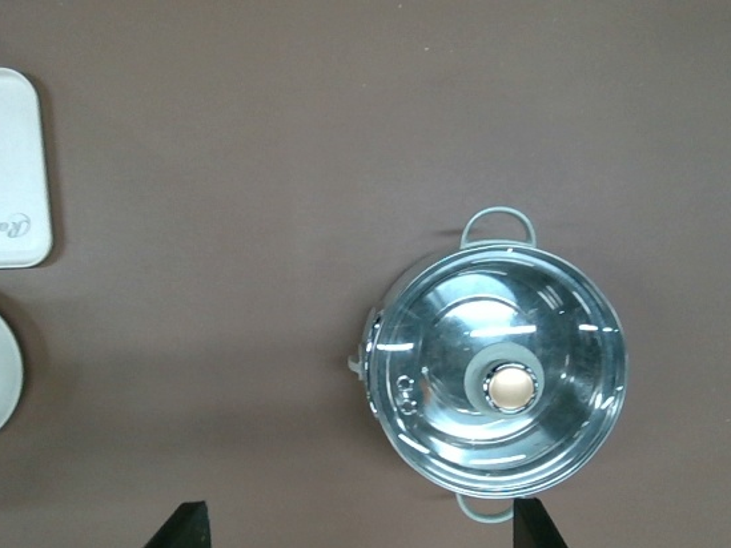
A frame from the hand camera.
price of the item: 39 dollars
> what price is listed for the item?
39 dollars
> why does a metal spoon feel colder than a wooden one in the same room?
metal conducts heat away from your hand faster than wood does.
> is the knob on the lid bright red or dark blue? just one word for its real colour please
cream
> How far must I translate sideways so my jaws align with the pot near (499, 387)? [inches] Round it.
With respect to the gripper tips, the lateral displacement of the pot near (499, 387) is 4in to the right.
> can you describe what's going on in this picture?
a shiny metal pot with a lid and loop handles sits on a plain brown surface, seen from above. two white objects are partly cut off at the left edge. the dark tips of a gripper poke in at the bottom.
